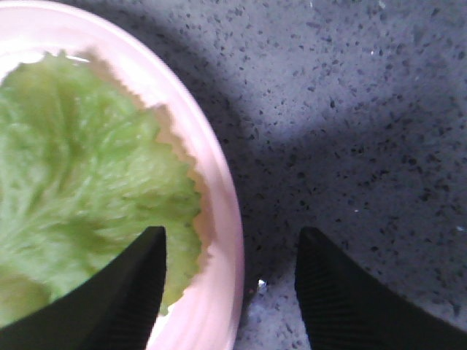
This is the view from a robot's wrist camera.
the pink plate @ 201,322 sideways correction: 1.2 centimetres to the left.
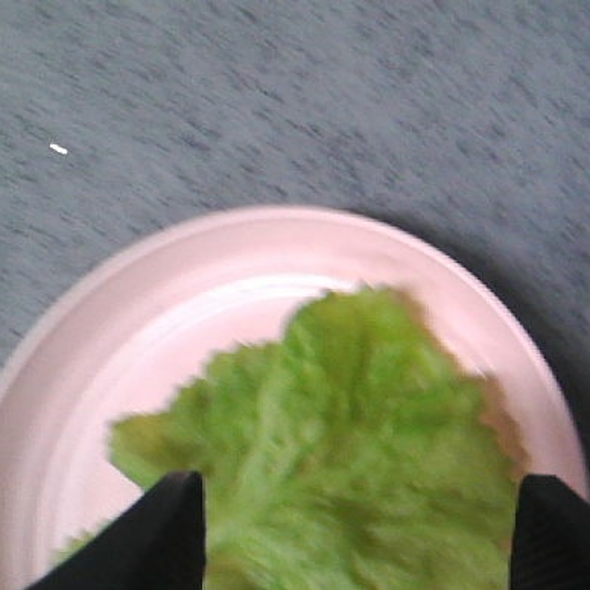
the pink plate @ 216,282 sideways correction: 4.8 centimetres to the left.
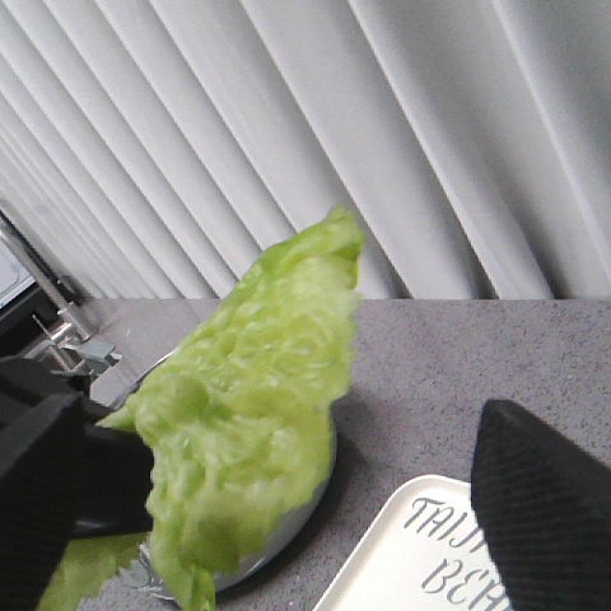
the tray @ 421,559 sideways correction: 10.6 centimetres to the right.
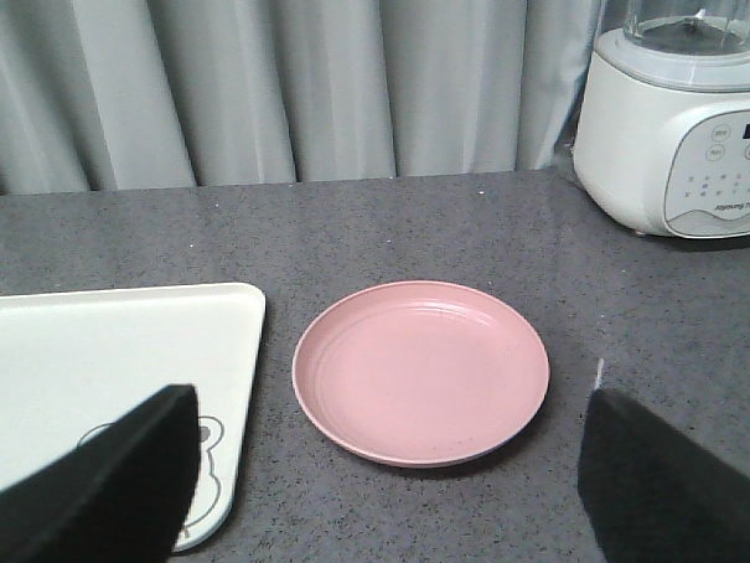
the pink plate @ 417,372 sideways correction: 2.1 centimetres to the right.
